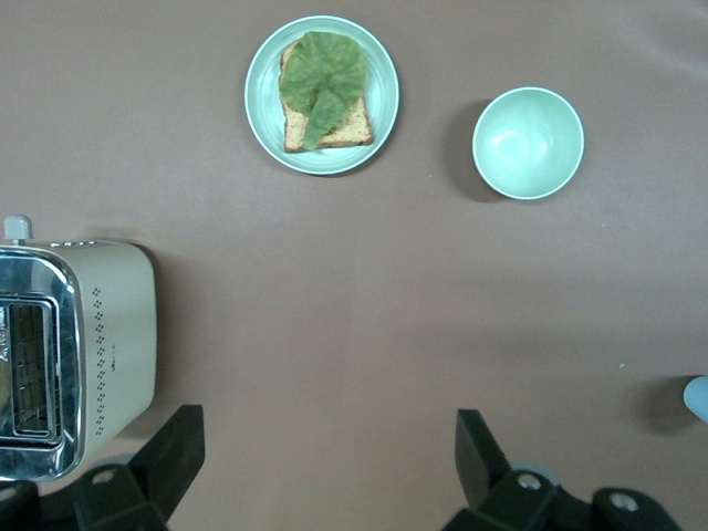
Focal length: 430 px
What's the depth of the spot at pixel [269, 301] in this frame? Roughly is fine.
60 centimeters
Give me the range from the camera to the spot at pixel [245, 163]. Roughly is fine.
58 centimeters
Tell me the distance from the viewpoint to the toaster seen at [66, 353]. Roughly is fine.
43 centimeters
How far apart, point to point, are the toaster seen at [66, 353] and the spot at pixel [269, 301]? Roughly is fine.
25 centimeters
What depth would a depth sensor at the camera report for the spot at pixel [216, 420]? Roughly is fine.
62 centimeters
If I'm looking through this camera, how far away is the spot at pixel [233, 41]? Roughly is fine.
57 centimeters
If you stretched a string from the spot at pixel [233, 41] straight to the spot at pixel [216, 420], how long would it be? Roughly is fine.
53 centimeters
